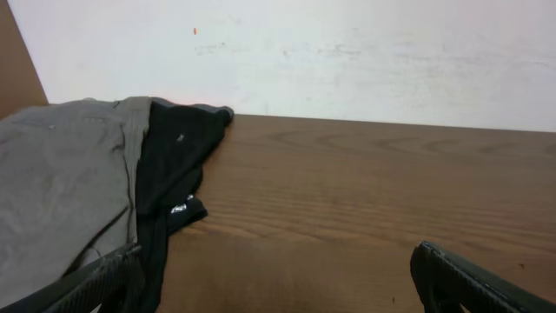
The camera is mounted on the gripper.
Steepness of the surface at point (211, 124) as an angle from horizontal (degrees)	16
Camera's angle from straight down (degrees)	59
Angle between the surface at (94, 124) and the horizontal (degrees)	8
